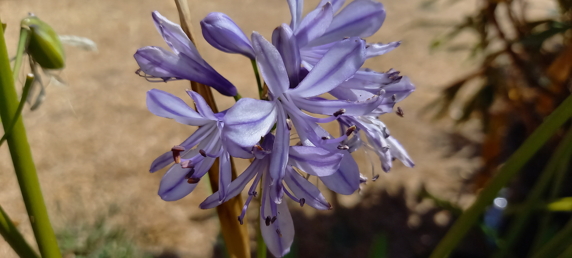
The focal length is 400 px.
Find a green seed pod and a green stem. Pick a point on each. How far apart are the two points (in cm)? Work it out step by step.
Green seed pod: at (44, 43), depth ≈ 16.3 cm
Green stem: at (20, 52), depth ≈ 14.9 cm
Difference in the image plane ≈ 0.6 cm
Depth difference = 16.3 − 14.9 = 1.4 cm
Straight-line distance = √(difference in the image plane² + depth difference²) = √(0.6² + 1.4²) = 1.5 cm
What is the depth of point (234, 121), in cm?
11.9
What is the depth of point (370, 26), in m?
0.15
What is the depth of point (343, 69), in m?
0.13
